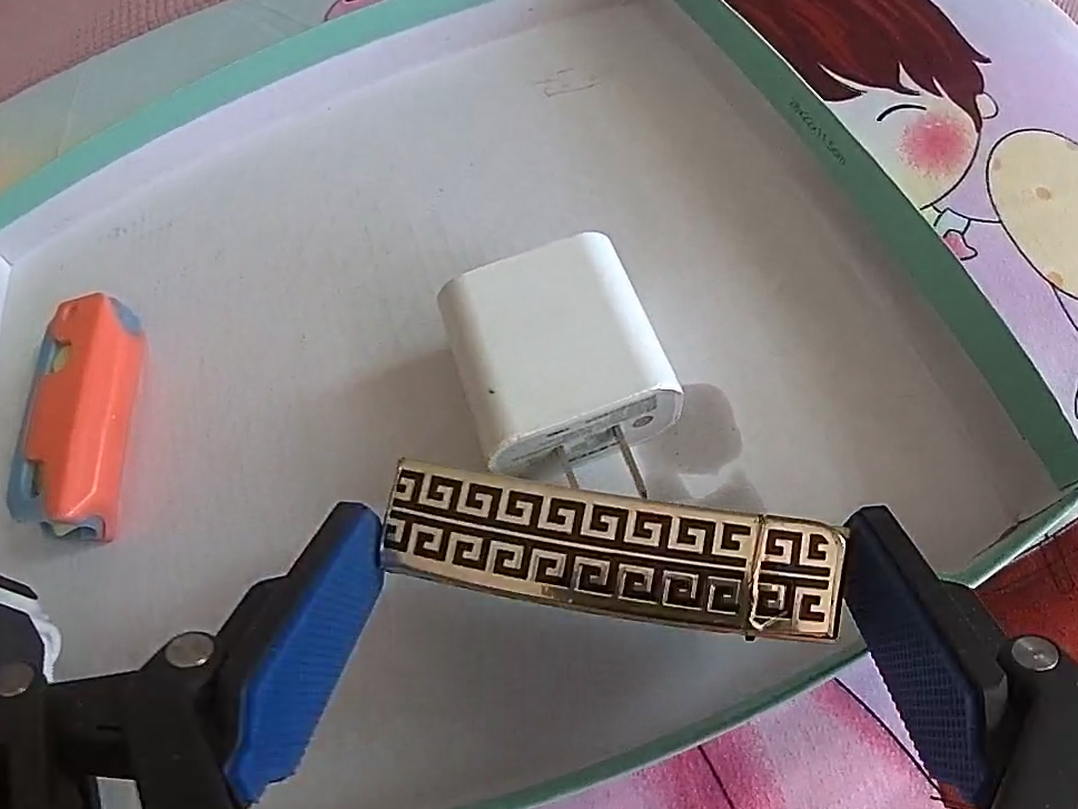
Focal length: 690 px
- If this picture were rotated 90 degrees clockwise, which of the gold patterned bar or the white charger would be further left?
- the gold patterned bar
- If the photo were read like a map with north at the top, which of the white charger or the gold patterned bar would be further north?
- the white charger
